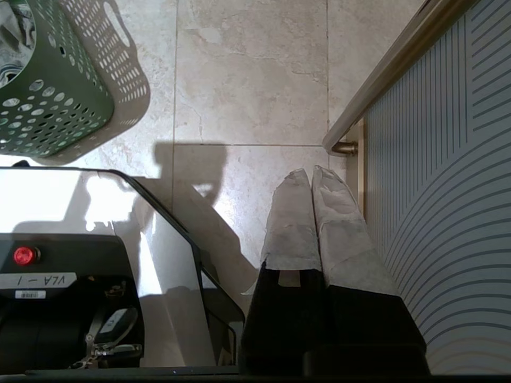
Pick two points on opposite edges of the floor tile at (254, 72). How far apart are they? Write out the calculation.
True span ~ 32.2 cm
Opposite edges: (176, 72), (326, 72)
Span in pixels = 326 - 176 = 150 px
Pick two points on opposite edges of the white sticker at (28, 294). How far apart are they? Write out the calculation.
True span ~ 4.1 cm
Opposite edges: (15, 294), (45, 294)
Span in pixels = 45 - 15 = 30 px
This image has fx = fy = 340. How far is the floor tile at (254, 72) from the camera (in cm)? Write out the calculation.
Depth = focal length * true span / span in pixels = 340 * 32.2 / 150 = 73.0 cm
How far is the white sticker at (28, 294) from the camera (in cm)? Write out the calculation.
Depth = focal length * true span / span in pixels = 340 * 4.1 / 30 = 46.5 cm
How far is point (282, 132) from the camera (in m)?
0.733
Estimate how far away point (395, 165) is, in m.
0.482
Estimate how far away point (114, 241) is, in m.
0.467
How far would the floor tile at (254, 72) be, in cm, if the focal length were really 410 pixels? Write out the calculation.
Depth = focal length * true span / span in pixels = 410 * 32.2 / 150 = 88.0 cm
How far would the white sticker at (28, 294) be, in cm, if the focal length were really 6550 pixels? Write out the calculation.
Depth = focal length * true span / span in pixels = 6550 * 4.1 / 30 = 895.2 cm
